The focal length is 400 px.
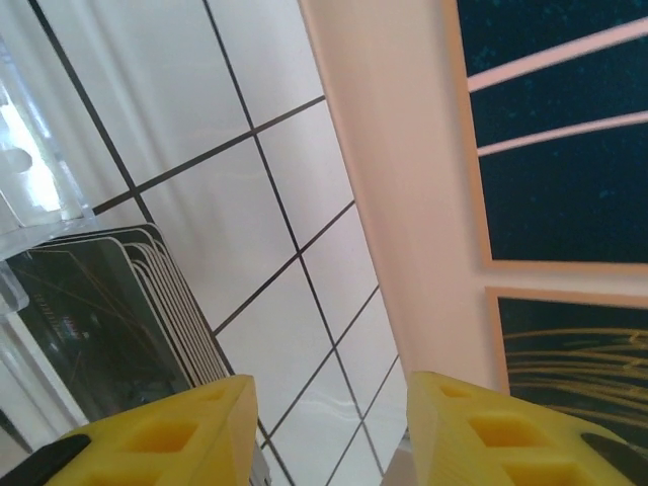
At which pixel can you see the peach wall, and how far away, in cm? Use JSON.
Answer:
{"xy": [385, 152], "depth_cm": 37.0}

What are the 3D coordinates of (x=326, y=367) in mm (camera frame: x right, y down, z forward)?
(3, 106, 353)

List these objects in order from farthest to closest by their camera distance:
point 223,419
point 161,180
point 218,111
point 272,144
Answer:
point 272,144, point 218,111, point 161,180, point 223,419

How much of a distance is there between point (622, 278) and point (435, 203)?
0.163m

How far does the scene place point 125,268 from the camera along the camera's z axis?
8.6cm

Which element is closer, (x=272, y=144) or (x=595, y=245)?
(x=272, y=144)

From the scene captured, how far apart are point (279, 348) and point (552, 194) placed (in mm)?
249

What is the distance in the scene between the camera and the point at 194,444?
6.2cm

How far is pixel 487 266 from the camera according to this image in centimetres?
38.2

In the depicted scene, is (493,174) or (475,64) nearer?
(475,64)

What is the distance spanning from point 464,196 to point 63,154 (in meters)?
0.302

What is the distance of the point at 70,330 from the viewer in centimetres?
10.2

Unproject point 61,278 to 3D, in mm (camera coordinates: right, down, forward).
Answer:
(-63, 8, 95)

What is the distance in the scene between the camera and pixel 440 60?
12.18 inches

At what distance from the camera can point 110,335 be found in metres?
0.097

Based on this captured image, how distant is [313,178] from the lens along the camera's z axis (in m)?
0.334

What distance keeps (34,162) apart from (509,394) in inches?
19.05

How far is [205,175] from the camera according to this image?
246 mm
